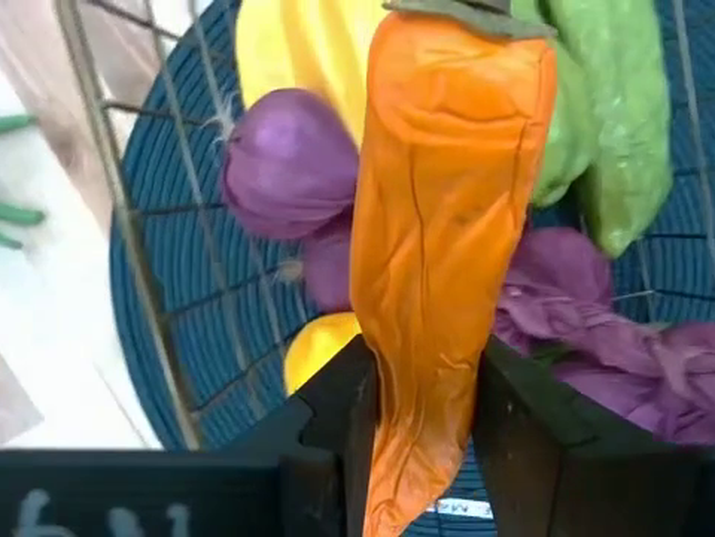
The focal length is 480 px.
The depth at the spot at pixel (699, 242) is nine inches.
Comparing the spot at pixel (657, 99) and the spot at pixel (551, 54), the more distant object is the spot at pixel (657, 99).
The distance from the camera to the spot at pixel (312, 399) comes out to three inches.
